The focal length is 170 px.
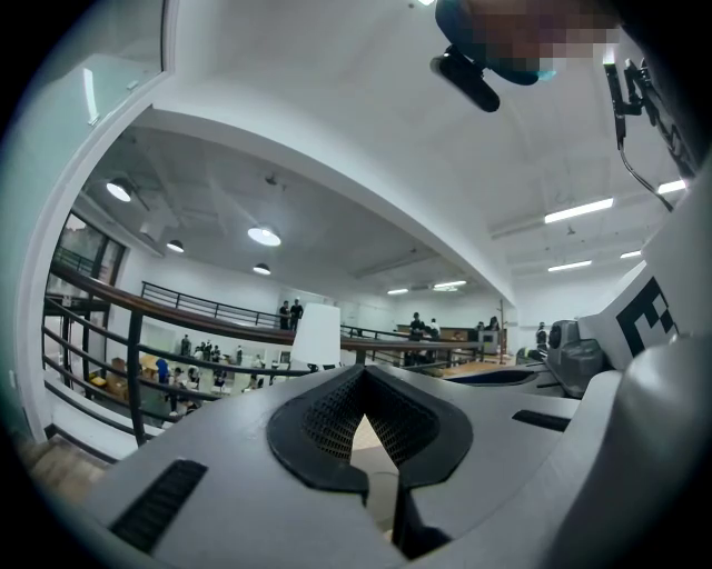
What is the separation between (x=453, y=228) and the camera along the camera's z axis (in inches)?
80.51

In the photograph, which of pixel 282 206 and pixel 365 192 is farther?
pixel 282 206

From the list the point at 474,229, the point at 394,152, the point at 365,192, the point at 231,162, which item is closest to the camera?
the point at 365,192

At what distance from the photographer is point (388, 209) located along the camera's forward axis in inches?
56.05

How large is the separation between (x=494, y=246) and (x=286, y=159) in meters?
4.410

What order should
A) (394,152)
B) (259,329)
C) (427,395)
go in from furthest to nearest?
(394,152) > (259,329) > (427,395)

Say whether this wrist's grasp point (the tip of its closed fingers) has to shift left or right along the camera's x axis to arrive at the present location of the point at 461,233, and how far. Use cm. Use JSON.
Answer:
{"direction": "right", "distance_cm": 146.7}

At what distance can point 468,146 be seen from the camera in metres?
1.759

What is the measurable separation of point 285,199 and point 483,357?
440.9 cm

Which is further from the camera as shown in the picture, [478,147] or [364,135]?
[478,147]

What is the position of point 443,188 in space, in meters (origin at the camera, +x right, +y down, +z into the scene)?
(1.243, -1.423, 2.169)

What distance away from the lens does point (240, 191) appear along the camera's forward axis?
2.460m

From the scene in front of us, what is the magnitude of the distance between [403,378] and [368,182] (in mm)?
1451

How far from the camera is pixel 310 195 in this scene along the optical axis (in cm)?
262.7

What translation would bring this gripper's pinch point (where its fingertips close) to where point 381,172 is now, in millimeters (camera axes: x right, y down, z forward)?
(184, -1068, 1262)

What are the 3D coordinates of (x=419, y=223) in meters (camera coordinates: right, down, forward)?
(0.592, -0.589, 1.559)

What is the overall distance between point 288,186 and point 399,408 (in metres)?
3.125

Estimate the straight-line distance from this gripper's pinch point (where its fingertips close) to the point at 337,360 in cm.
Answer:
40.9

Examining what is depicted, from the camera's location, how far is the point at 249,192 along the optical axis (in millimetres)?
2509

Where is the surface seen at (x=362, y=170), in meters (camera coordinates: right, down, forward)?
(0.017, -0.933, 1.235)

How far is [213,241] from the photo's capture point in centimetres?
376.6

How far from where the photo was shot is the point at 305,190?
2526mm

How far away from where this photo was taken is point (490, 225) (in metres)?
3.163

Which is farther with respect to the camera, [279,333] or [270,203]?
[270,203]

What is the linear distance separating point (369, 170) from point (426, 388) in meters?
1.596

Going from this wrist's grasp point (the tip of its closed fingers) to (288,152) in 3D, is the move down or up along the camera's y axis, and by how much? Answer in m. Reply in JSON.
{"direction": "up", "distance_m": 0.944}

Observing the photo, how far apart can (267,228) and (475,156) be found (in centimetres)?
324.5
